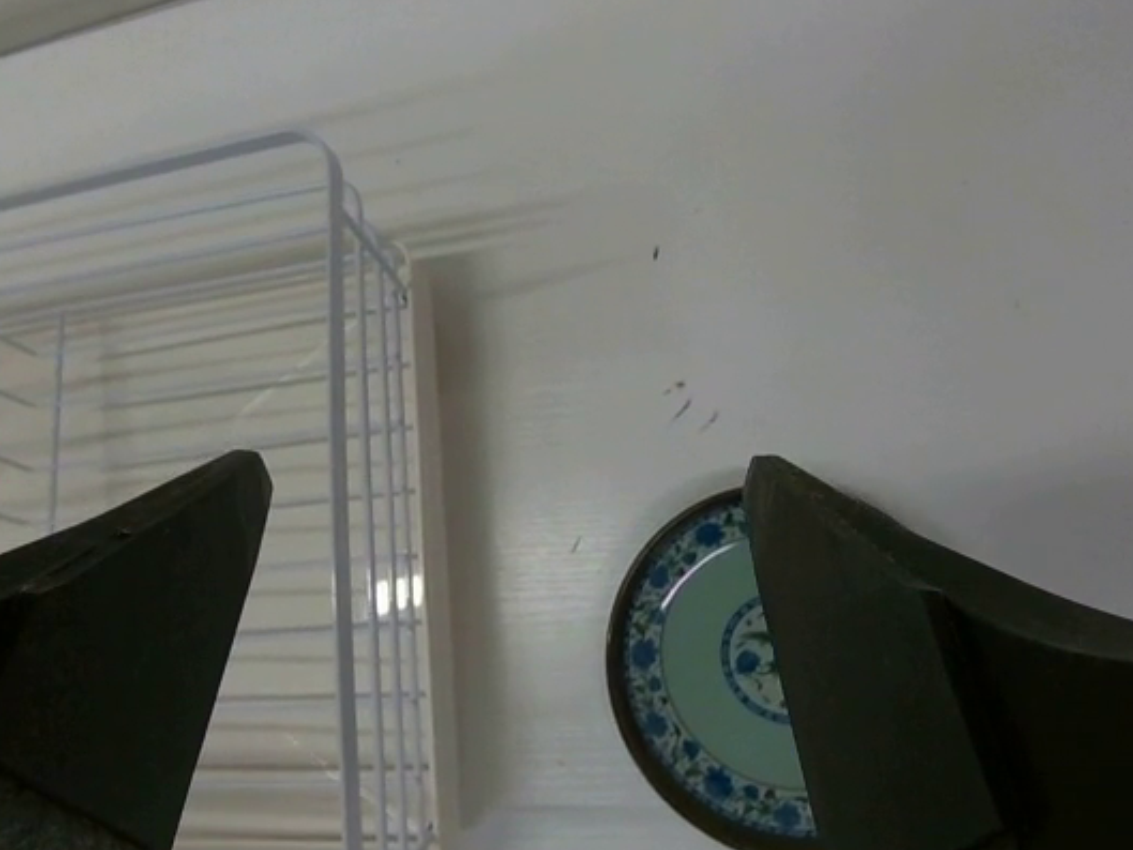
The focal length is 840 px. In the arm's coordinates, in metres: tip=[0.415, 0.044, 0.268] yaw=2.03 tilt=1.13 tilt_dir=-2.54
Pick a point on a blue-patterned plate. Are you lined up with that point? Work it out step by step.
Blue-patterned plate: pixel (699, 709)
Going straight down, the gripper lands at: (681, 532)
Error right in the picture: about 0.003 m
Error up in the picture: about -0.075 m
Picture right, in the arm's axes = (cos(yaw), sin(yaw)) = (cos(2.03), sin(2.03)) = (-0.443, 0.896)
Picture up, in the arm's axes = (-sin(yaw), cos(yaw)) = (-0.896, -0.443)
Move = error right * picture right + error up * picture up = 0.003 * (-0.443, 0.896) + (-0.075) * (-0.896, -0.443) = (0.066, 0.036) m
Goal = tip + move = (0.415, 0.044) + (0.066, 0.036) = (0.481, 0.080) m
Length of the move = sqrt(0.066^2 + 0.036^2) = 0.075 m
Lined up (within 0.02 m)? 0.075 >= 0.02, so no
